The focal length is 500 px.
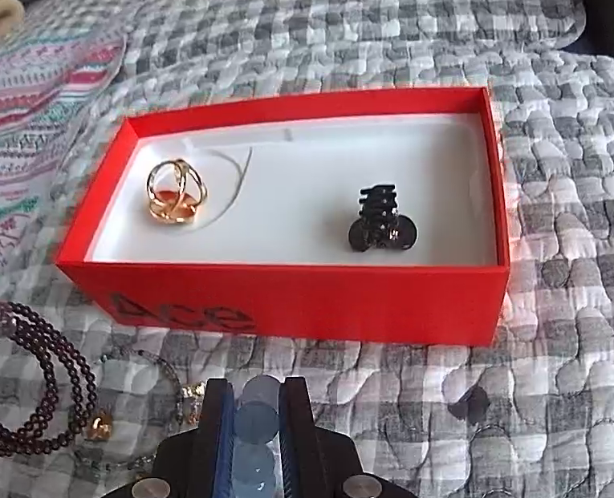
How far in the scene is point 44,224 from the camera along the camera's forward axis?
304 mm

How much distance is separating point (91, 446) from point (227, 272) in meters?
0.112

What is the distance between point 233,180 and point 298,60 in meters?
0.154

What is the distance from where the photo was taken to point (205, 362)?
0.215 m

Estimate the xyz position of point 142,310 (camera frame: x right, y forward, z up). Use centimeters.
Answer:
(-7.6, 21.9, -2.9)

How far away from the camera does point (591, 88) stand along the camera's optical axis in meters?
0.260

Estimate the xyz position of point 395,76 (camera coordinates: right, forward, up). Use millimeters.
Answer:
(59, 307, 113)

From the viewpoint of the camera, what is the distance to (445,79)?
0.966 feet

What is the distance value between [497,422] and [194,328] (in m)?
0.140

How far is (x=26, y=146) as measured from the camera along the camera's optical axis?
0.443 metres

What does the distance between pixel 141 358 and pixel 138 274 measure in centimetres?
5.7

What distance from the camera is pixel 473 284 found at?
15.4cm

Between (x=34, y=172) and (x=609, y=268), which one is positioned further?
(x=34, y=172)

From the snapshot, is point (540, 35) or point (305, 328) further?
point (540, 35)

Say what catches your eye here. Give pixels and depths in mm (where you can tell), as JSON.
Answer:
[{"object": "thin beaded chain", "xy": [153, 369]}, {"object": "light blue bead bracelet", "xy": [255, 477]}, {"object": "gold ring", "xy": [177, 192]}, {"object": "red box", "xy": [314, 301], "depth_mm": 182}, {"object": "dark purple bead bracelet", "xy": [9, 377]}]

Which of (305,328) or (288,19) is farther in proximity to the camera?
(288,19)

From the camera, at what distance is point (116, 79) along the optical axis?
0.443 metres

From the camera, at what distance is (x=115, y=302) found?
0.216 m
